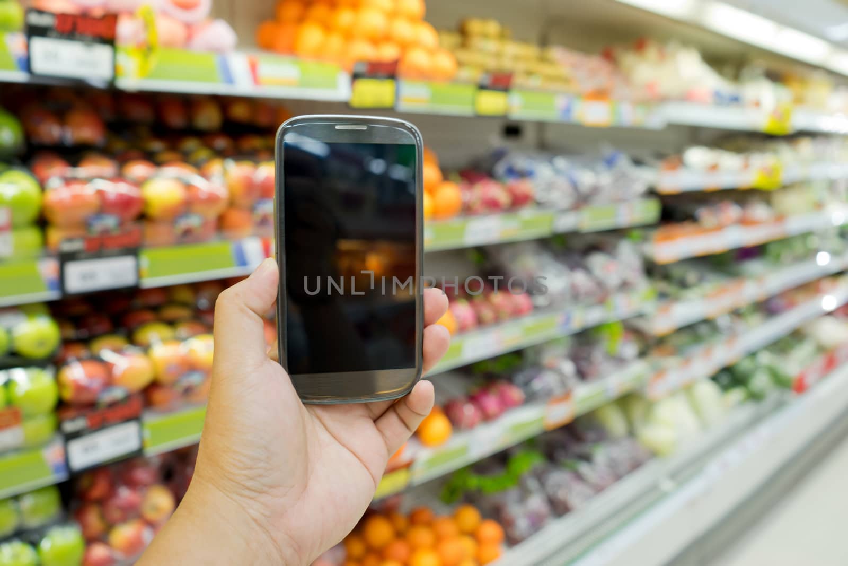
(1) What's the real length of the white price tag at (71, 59), longest dimension?
Solution: Around 0.11 metres, longest side.
(2) What would you say the width of the red apple at (70, 203) is?
Solution: The red apple at (70, 203): about 0.07 metres.
(3) what is distance of the fruit in plastic tray at (83, 381) to the camera
Solution: That's 1.09 metres.
(4) To grasp the fruit in plastic tray at (83, 381), what opening width is needed?
Solution: roughly 0.08 metres
